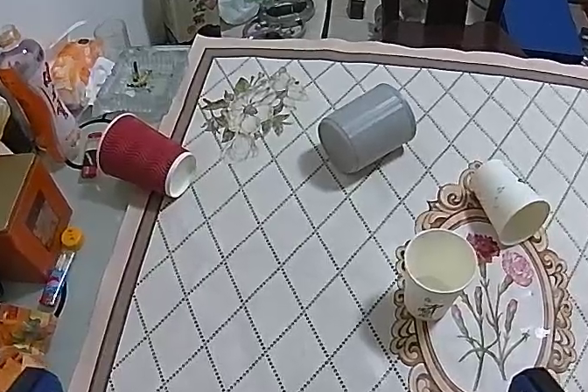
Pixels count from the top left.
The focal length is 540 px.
* **the red paper cup near (139, 155) physical width (mm):** 71
* **the red paper cup near (139, 155) span (mm):** 132
* **the grey cup near (373, 123) width estimate (mm):** 80
* **depth to the orange box near (13, 214) (mm):** 552
* **the grey cup near (373, 123) depth (mm):** 640
